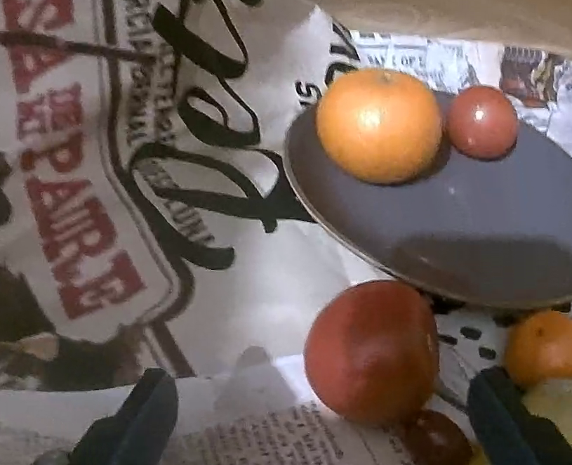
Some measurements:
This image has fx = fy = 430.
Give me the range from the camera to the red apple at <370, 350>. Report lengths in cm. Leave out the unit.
12.2

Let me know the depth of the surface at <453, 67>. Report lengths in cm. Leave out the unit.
37.3

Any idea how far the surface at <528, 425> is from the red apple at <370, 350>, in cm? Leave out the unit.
5.5

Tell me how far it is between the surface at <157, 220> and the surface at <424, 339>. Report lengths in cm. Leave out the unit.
13.7

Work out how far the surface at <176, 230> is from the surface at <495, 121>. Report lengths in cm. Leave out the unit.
19.3

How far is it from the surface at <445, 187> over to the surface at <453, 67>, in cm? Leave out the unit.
20.6

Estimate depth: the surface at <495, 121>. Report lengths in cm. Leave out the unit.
23.3

